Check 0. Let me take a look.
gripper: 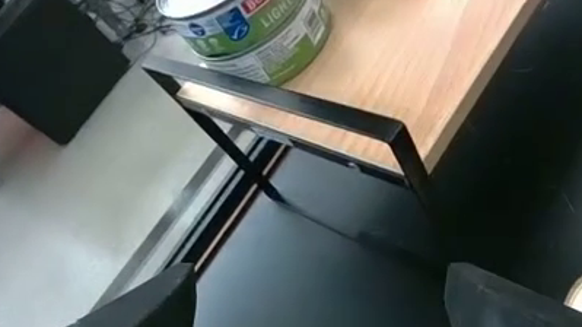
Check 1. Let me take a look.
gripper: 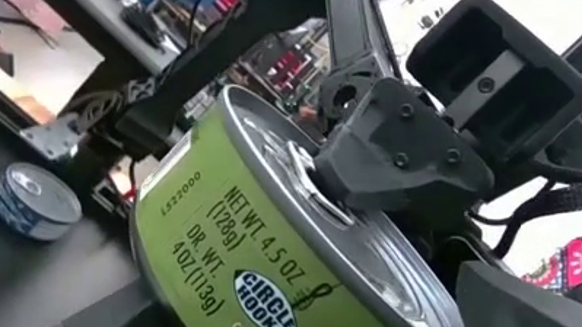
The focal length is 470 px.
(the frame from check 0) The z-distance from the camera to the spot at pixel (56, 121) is 2.3 m.
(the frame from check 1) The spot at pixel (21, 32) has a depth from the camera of 3.0 m.
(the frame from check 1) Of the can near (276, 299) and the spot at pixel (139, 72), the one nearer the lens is the can near (276, 299).
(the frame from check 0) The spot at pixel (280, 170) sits 0.5 m from the camera.
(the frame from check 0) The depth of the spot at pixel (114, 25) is 2.7 m.
